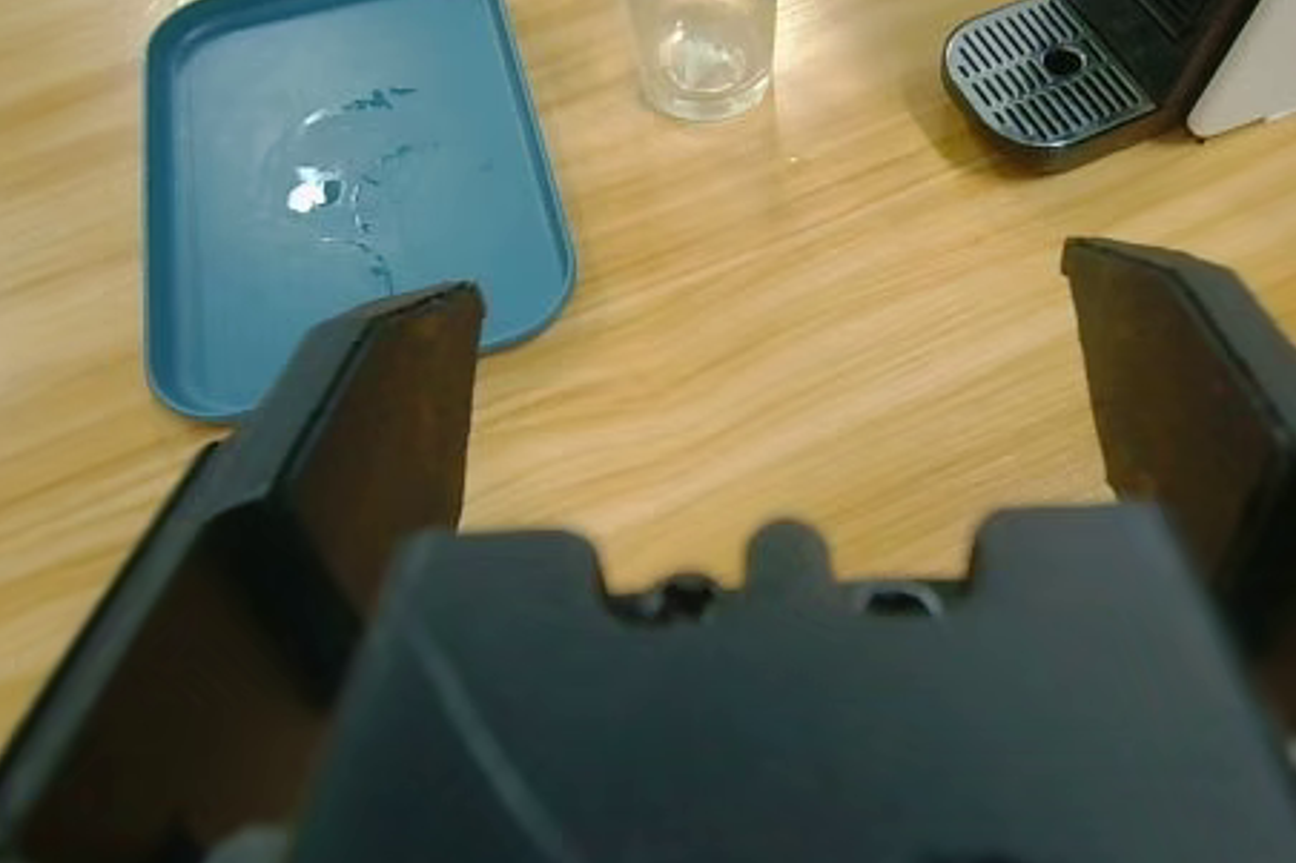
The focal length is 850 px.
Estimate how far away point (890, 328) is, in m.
0.356
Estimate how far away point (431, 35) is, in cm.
42.5
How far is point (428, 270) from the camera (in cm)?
36.7
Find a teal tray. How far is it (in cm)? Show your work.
Location: (345, 182)
Opposite edges: (142, 229), (538, 122)
Size in the image = sqrt((538 - 142)**2 + (229 - 122)**2) = 410 px
Physical size ~ 17.5 cm
Distance from the camera = focal length * physical size / size in the image = 850 * 17.5 / 410 = 36.3 cm
